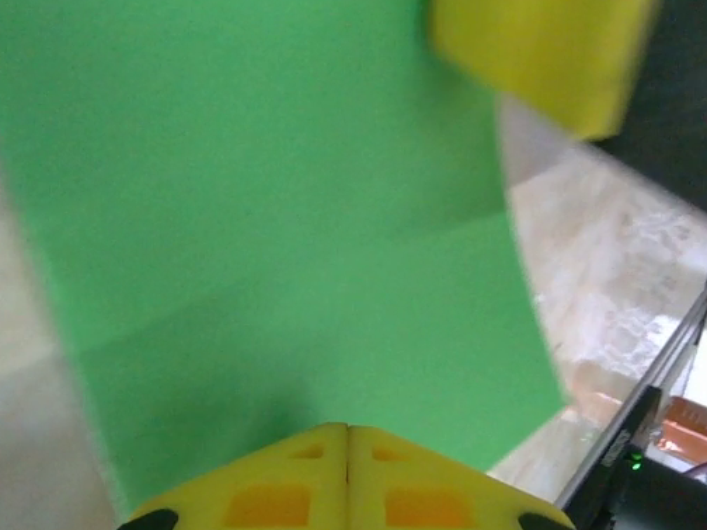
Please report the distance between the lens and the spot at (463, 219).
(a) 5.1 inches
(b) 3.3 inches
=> (a)
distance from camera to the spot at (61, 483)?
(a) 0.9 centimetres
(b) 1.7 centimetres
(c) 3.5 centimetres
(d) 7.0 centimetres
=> (d)
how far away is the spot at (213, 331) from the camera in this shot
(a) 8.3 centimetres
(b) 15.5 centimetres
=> (a)
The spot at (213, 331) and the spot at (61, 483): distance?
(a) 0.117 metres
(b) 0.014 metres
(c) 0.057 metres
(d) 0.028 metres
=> (d)
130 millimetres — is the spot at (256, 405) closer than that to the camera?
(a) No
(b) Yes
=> (b)
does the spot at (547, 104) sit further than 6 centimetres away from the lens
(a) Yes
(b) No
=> (a)
